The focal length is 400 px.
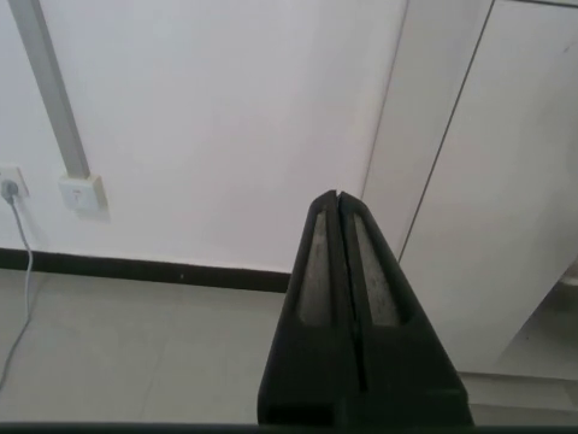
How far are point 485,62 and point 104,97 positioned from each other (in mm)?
536

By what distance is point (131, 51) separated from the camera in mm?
567

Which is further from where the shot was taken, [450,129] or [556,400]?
[556,400]

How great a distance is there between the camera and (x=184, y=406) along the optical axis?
0.68 meters

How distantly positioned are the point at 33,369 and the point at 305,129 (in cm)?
64.1

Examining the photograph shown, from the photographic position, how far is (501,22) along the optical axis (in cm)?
29.6

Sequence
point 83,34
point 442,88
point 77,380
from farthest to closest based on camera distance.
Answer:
1. point 77,380
2. point 83,34
3. point 442,88

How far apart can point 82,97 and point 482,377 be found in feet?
2.88

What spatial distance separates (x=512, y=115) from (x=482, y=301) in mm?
282

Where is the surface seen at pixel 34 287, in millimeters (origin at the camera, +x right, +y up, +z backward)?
(-521, -145, -812)

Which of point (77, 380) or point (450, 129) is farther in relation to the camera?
point (77, 380)

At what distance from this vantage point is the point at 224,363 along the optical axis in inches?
29.14

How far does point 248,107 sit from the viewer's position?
0.61 meters

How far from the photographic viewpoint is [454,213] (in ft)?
1.38

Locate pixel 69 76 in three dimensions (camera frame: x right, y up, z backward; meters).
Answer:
(-0.326, 0.208, -0.590)

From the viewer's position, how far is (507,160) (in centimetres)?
37.6

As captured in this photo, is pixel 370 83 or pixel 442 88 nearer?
pixel 442 88

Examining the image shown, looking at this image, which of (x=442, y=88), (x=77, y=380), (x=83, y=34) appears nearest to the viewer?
(x=442, y=88)

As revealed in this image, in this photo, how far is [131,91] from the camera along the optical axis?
0.60m

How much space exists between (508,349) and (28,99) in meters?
0.90

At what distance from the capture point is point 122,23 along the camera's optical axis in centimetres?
54.6

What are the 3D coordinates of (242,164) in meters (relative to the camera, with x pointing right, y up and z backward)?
(-0.079, 0.089, -0.673)

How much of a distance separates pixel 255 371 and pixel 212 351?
0.311 feet
